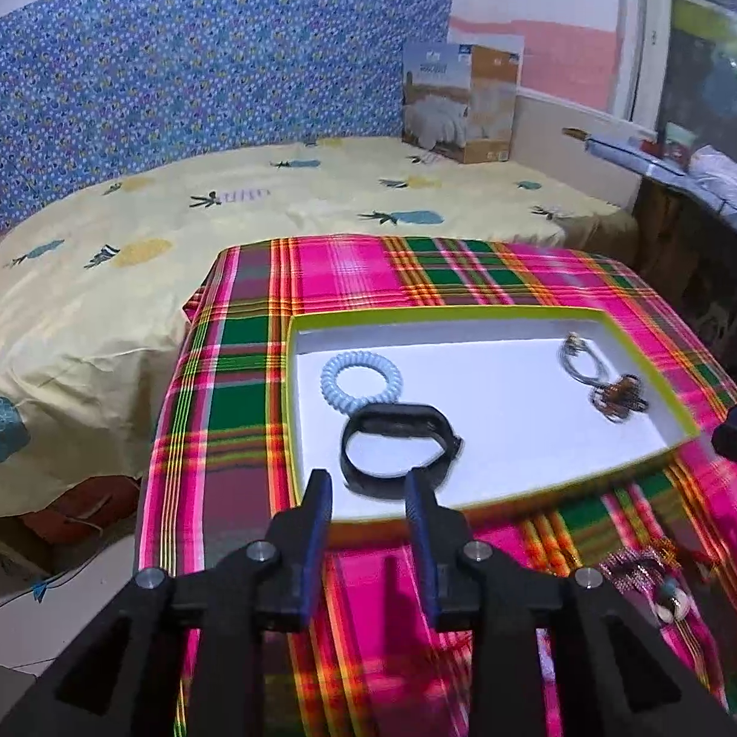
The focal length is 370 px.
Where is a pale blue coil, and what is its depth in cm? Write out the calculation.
Location: (336, 397)
Edge pixels: (321, 391), (397, 368)
Apparent span = √((397 − 321)² + (391 − 368)²) = 79 px
Real span ≈ 5.4 cm
Depth = focal length × real span ÷ apparent span = 370 × 5.4 ÷ 79 = 25.3 cm
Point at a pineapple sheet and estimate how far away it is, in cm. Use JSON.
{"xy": [47, 389], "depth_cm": 33.1}
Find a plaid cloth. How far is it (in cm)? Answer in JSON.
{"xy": [370, 681], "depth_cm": 12.3}
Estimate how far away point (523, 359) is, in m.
0.279
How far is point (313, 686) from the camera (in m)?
0.120
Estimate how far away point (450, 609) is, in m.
0.063
